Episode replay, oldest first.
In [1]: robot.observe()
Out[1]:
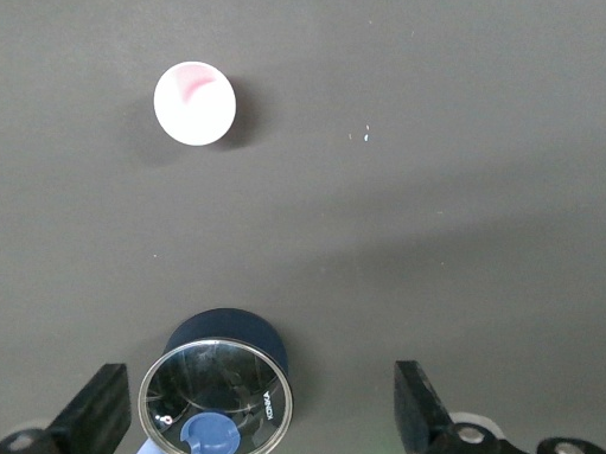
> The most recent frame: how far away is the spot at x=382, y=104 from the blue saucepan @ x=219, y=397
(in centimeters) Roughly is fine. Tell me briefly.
About 38 centimetres, straight-line.
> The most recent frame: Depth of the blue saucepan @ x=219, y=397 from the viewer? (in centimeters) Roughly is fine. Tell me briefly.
Depth: 53 centimetres.
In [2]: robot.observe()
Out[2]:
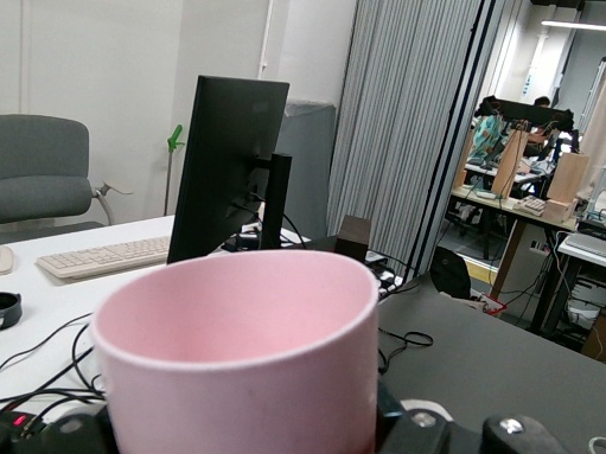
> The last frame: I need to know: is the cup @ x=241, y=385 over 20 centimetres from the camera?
no
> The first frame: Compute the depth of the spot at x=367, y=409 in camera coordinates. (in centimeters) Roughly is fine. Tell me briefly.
Roughly 62 centimetres.
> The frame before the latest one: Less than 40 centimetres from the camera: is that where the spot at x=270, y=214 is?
no
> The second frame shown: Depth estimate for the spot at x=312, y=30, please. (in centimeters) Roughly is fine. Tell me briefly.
Somewhere near 221 centimetres.
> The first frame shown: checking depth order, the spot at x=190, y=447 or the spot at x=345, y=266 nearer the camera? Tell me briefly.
Looks like the spot at x=190, y=447.
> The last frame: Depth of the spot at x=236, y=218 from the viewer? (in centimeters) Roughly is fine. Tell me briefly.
Close to 95 centimetres.
